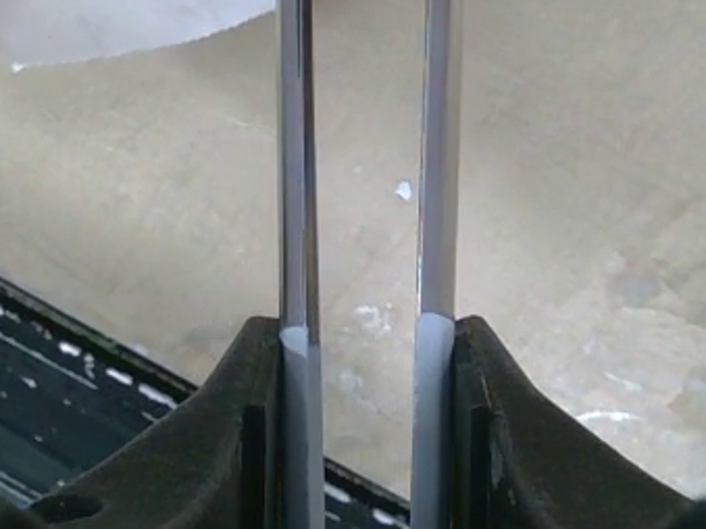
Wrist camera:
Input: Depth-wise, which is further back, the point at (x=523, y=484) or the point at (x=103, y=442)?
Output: The point at (x=103, y=442)
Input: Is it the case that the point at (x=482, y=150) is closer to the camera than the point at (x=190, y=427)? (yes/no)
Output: No
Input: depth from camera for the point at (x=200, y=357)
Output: Around 320 mm
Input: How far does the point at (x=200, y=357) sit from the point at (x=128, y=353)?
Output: Around 27 mm
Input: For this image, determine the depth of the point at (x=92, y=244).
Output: Around 319 mm
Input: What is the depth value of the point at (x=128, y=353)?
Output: Around 326 mm
